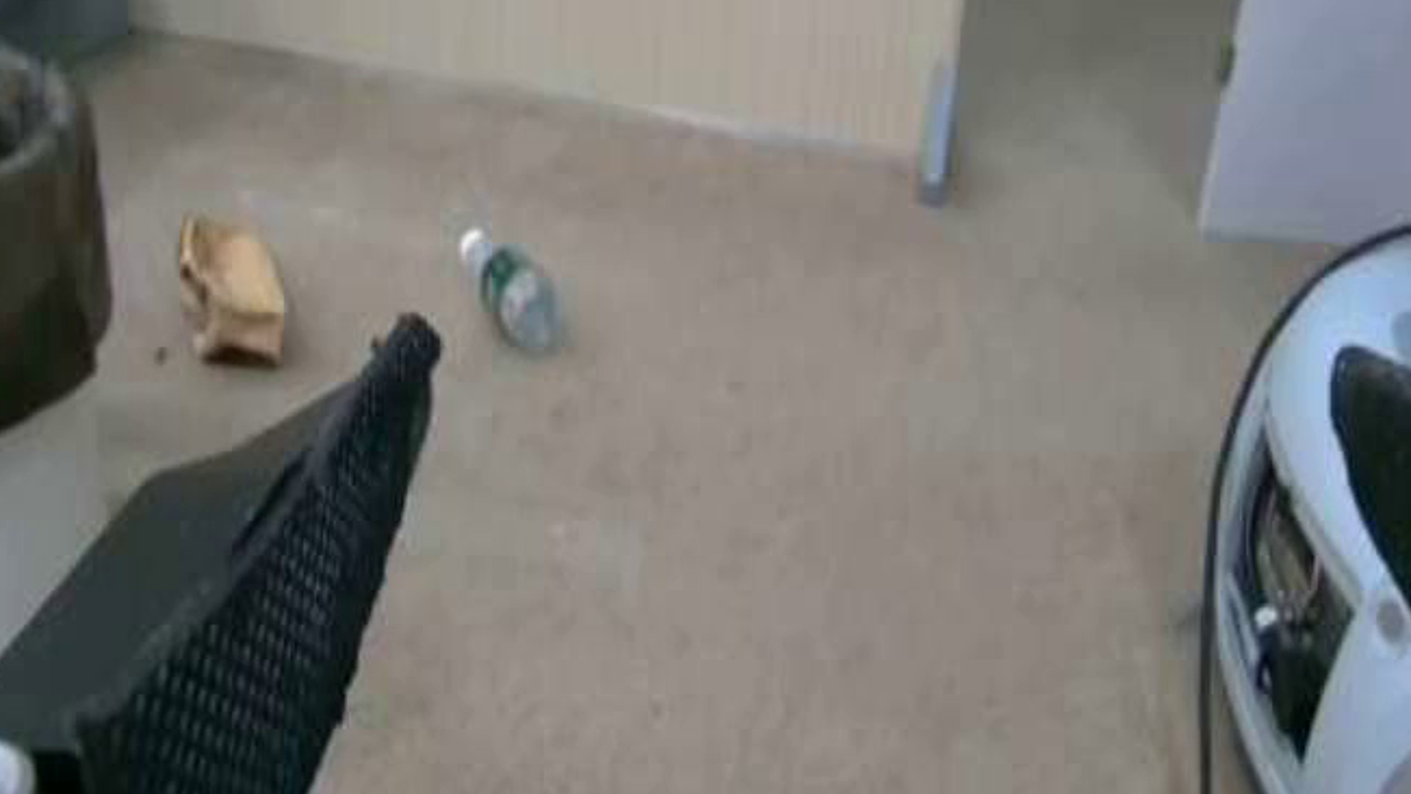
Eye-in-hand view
Operator: Exceeds 6cm in width: the brown wrapper at pixel [228, 285]?
a) Yes
b) No
Robot: a
Operator: distance camera the brown wrapper at pixel [228, 285]
a) 204cm
b) 99cm
c) 416cm
d) 49cm
Robot: b
